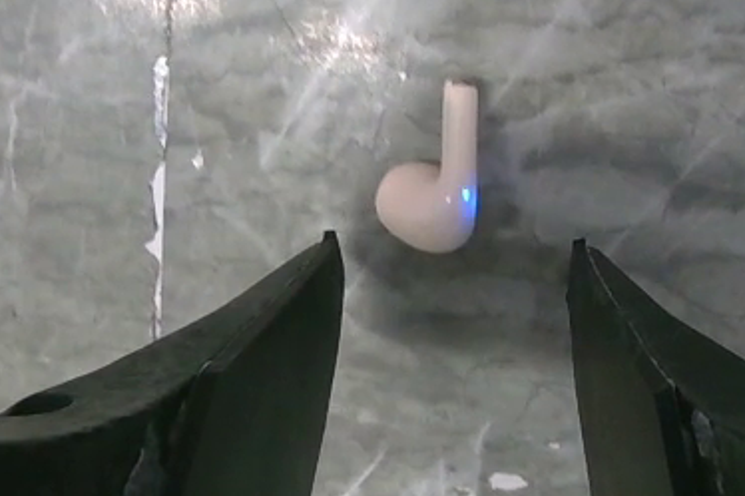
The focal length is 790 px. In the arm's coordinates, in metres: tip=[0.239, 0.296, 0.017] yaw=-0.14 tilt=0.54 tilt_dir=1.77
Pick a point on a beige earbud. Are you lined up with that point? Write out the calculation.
Beige earbud: pixel (429, 204)
Going straight down, the gripper lands at: (459, 248)
Error right in the picture ~ -0.003 m
Error up in the picture ~ 0.014 m
Picture right, in the arm's axes = (cos(yaw), sin(yaw)) = (cos(-0.14), sin(-0.14)) = (0.990, -0.140)
Picture up, in the arm's axes = (-sin(yaw), cos(yaw)) = (0.140, 0.990)
Move = error right * picture right + error up * picture up = -0.003 * (0.990, -0.140) + 0.014 * (0.140, 0.990) = (-0.001, 0.014) m
Goal = tip + move = (0.239, 0.296) + (-0.001, 0.014) = (0.238, 0.310) m
Length of the move = sqrt((-0.001)**2 + 0.014**2) = 0.014 m
Lined up (within 0.02 m)? 0.014 < 0.02, so yes
